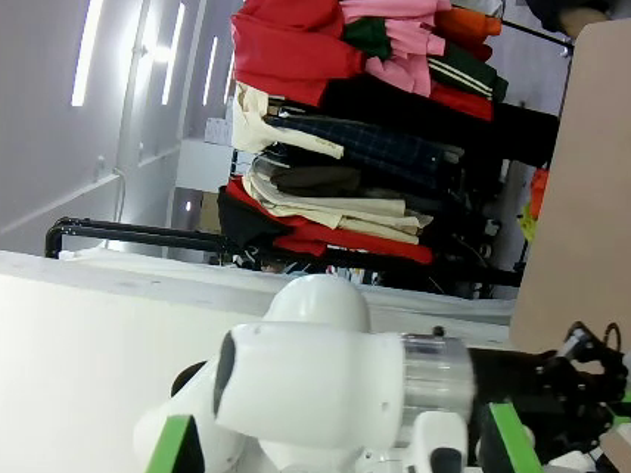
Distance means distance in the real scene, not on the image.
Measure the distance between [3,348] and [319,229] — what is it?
131.5 cm

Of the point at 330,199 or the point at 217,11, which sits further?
the point at 217,11

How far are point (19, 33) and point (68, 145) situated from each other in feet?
3.108

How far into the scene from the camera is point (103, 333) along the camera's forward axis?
1.812 m

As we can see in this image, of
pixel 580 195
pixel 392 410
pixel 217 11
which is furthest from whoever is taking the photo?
pixel 217 11

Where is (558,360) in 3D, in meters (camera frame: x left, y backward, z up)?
(-0.179, -0.359, -0.090)

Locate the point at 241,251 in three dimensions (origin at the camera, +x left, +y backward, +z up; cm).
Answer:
(28.8, -205.4, -5.5)

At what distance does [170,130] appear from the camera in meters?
5.307

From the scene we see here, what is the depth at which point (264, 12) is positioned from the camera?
1.671 m

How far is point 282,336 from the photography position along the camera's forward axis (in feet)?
1.149

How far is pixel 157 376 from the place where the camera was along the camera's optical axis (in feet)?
6.083

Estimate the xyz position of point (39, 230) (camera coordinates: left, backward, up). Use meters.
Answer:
(1.499, -2.643, 0.049)

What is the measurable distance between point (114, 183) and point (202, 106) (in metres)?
2.396

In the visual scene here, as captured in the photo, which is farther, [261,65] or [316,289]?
[261,65]

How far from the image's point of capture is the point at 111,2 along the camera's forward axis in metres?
3.028

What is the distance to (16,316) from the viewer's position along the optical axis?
1.782 meters

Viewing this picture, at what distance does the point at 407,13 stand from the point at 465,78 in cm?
28.8

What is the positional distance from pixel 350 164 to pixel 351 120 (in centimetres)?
16.2

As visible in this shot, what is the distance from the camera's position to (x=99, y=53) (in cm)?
305.2

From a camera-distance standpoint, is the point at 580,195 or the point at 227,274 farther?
the point at 227,274

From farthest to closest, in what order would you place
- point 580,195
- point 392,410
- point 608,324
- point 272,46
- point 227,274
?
1. point 227,274
2. point 272,46
3. point 580,195
4. point 608,324
5. point 392,410

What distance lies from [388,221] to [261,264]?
23.14 inches

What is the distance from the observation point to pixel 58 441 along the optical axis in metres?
1.899
